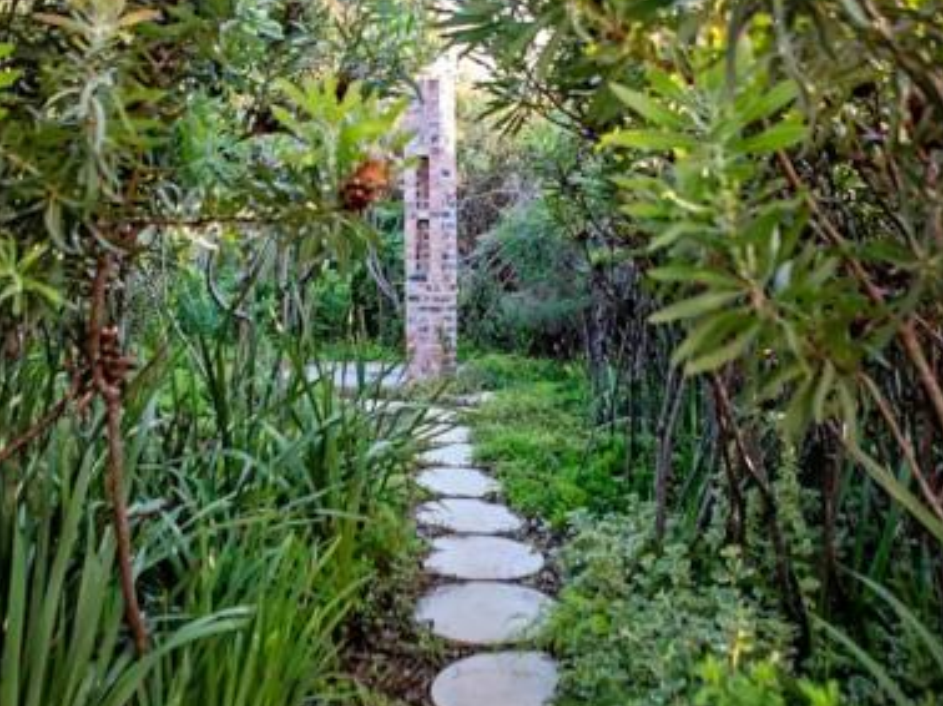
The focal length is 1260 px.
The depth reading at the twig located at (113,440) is 2.76 meters.
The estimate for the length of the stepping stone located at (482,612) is 0.44 meters.
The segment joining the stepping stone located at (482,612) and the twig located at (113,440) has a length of 1.90 meters.
